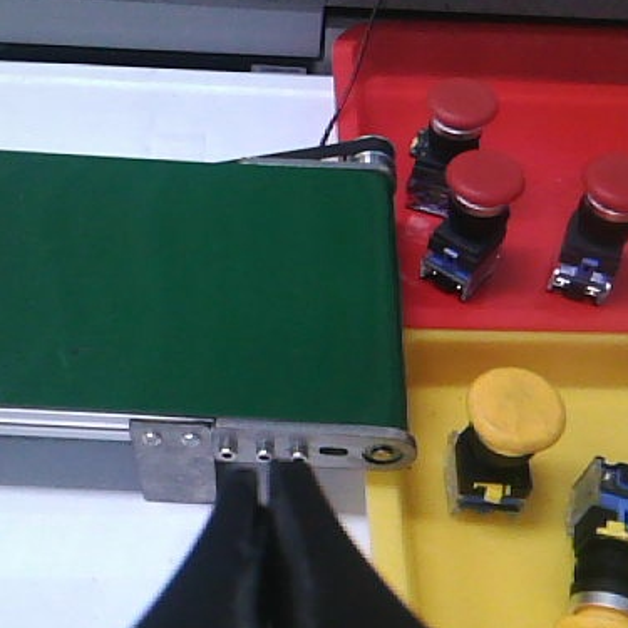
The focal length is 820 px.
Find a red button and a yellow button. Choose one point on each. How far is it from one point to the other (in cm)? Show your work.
Red button: pixel (461, 102), depth ~ 43.6 cm
Yellow button: pixel (513, 407), depth ~ 32.1 cm
Difference across the image ~ 14.7 cm
Depth difference = 43.6 - 32.1 = 11.5 cm
Total distance = sqrt(difference across the image**2 + depth difference**2) = sqrt(14.7**2 + 11.5**2) = 18.7 cm
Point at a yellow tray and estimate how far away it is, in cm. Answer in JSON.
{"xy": [488, 576], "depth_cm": 35.7}
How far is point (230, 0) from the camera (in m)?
0.53
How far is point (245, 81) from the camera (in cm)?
57.3
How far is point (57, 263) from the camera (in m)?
0.37
